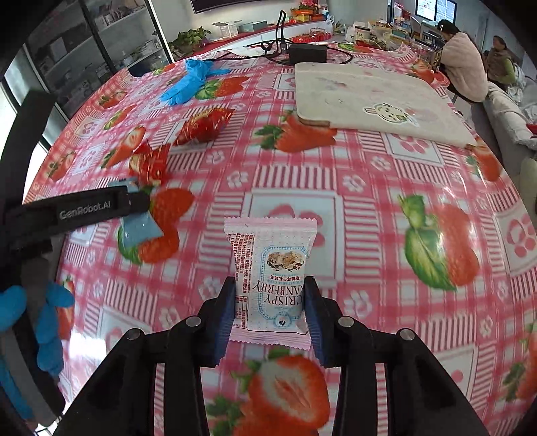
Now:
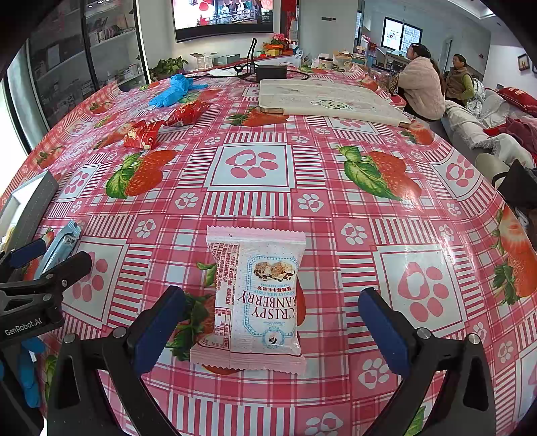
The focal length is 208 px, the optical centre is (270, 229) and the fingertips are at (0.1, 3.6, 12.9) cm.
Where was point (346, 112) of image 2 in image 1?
[408, 128]
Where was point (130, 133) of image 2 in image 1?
[133, 164]
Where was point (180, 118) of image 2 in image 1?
[194, 135]
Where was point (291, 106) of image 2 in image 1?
[340, 117]
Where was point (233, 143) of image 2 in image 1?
[265, 187]
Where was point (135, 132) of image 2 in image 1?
[138, 163]
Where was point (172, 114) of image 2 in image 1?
[183, 129]
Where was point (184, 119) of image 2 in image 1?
[198, 136]
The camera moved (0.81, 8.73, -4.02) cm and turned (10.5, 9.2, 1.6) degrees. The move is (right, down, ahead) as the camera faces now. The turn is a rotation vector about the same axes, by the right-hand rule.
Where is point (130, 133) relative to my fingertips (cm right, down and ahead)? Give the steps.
In image 1: (133, 164)
Lens distortion: too large to triangulate
Depth ≈ 19.7 cm
Right of the camera ≈ -17.7 cm
Down from the camera ≈ -12.1 cm
Offset = (right, down, depth) - fingertips = (-17.7, -12.1, 19.7) - (0.1, 3.6, 12.9) = (-17.8, -15.7, 6.8) cm
Is that point where the fingertips would close? no
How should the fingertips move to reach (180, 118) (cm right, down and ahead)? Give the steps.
In image 1: (194, 135)
Lens distortion: too large to triangulate
Depth ≈ 22.3 cm
Right of the camera ≈ -11.6 cm
Down from the camera ≈ -14.4 cm
Offset = (right, down, depth) - fingertips = (-11.6, -14.4, 22.3) - (0.1, 3.6, 12.9) = (-11.7, -18.0, 9.4) cm
Is that point where the fingertips would close? no
